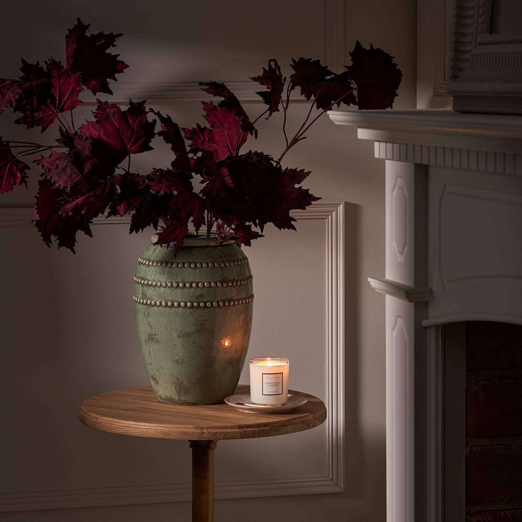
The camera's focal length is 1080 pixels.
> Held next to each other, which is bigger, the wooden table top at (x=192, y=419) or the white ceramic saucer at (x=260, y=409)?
The wooden table top.
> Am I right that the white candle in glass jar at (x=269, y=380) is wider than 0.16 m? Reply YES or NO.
NO.
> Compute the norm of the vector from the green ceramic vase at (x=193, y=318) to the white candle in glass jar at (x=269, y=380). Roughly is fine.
0.2 m.
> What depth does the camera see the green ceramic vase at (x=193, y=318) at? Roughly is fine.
1.9 m.
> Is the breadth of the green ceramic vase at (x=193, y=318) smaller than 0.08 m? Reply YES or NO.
NO.
